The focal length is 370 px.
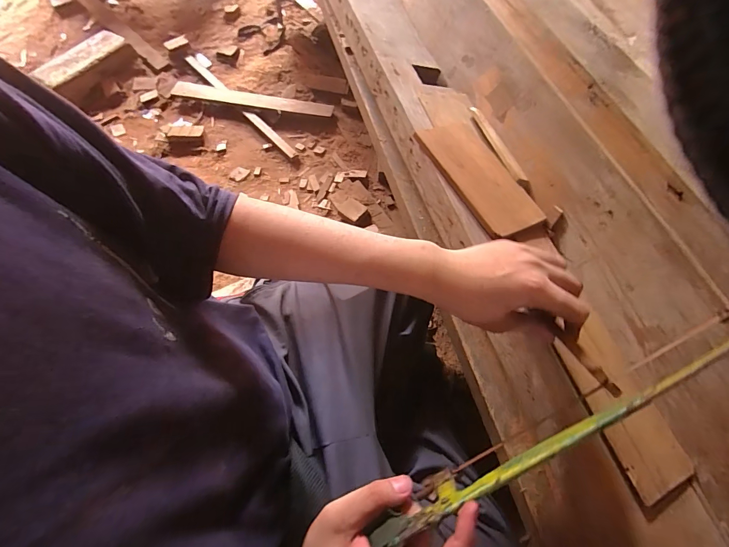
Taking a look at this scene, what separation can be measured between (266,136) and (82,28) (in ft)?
3.187

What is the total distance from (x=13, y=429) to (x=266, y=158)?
0.970 m

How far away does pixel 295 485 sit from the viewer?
0.409 metres

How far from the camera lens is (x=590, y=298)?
1.676 ft

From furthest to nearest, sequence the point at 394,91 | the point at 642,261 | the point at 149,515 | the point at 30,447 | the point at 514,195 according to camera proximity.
the point at 394,91 → the point at 514,195 → the point at 642,261 → the point at 149,515 → the point at 30,447

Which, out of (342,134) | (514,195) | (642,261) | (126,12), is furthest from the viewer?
(126,12)

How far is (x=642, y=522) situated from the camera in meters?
0.367

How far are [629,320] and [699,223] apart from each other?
0.148 metres

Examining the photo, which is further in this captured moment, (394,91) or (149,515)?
(394,91)

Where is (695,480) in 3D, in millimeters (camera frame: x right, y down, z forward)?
(375, 234, 419)

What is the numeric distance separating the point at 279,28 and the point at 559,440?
1.440m

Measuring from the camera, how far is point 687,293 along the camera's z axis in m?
0.433

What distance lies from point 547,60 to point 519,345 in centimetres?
48.2

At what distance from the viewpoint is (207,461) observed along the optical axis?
293 mm

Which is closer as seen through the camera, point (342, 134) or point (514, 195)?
point (514, 195)

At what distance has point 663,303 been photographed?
450mm

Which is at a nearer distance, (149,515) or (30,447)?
(30,447)

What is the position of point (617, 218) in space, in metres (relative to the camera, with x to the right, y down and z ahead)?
(0.333, -0.072, 0.486)

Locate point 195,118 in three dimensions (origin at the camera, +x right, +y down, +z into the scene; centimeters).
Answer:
(-51.5, -47.2, 112.2)

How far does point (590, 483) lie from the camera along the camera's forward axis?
0.392 meters

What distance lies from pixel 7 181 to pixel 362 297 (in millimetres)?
426

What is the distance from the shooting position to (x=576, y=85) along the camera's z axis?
570 mm

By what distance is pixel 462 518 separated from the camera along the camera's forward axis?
0.257m
